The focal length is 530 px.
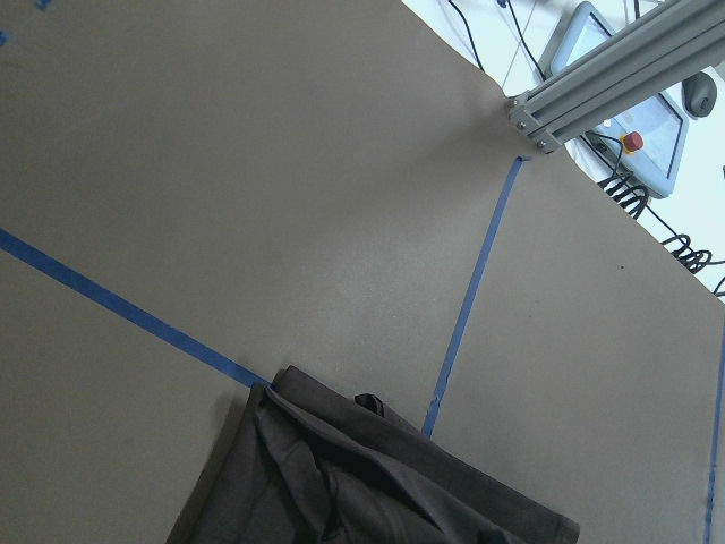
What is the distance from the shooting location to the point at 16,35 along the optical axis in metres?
0.340

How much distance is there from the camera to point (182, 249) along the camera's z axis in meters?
0.363

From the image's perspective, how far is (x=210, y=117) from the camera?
0.397 metres

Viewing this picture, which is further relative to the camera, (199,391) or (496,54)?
(496,54)

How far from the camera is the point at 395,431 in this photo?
1.336ft

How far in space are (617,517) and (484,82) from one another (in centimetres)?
46.9

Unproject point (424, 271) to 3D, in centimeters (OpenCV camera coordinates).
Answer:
(5.4, -0.3, 46.8)

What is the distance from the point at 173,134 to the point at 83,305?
137mm

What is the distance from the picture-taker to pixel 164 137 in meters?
0.375

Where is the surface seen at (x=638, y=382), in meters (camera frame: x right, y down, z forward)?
(0.308, 0.120, 0.589)

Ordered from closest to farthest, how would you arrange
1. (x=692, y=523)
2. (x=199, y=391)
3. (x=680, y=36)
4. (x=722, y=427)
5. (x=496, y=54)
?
1. (x=199, y=391)
2. (x=680, y=36)
3. (x=692, y=523)
4. (x=722, y=427)
5. (x=496, y=54)

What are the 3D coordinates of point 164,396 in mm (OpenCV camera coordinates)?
(-126, 77, 335)

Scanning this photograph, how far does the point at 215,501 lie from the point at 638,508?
43.9 centimetres

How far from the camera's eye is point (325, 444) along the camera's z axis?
0.378 m

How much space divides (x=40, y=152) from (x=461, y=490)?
393 millimetres

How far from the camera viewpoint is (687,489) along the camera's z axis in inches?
23.16

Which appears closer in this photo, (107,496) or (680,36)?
(107,496)

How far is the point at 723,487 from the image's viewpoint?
624mm

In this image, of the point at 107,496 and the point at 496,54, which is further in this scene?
the point at 496,54

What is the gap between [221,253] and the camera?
1.235ft

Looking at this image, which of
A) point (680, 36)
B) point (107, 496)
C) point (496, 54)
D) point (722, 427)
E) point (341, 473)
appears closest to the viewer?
point (107, 496)

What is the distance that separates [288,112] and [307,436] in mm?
256

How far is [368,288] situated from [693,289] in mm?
507
